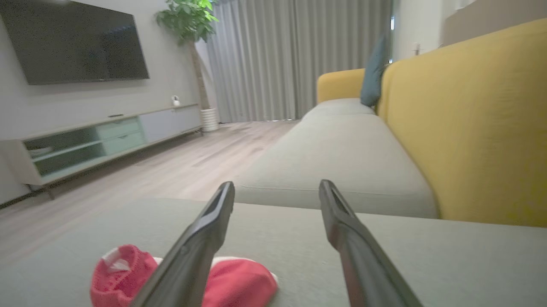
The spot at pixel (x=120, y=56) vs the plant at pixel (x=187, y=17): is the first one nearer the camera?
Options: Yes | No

Yes

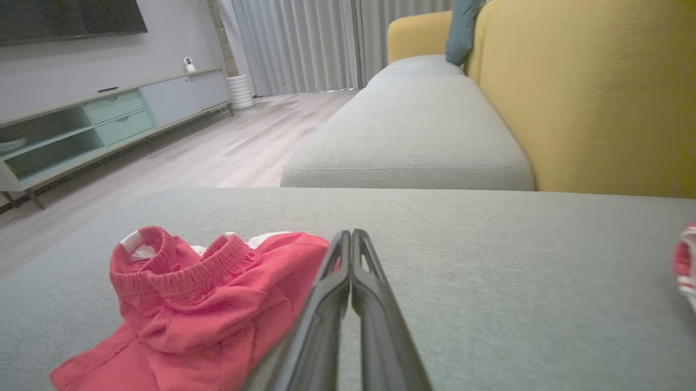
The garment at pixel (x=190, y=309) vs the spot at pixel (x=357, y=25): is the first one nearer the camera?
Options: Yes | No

Yes

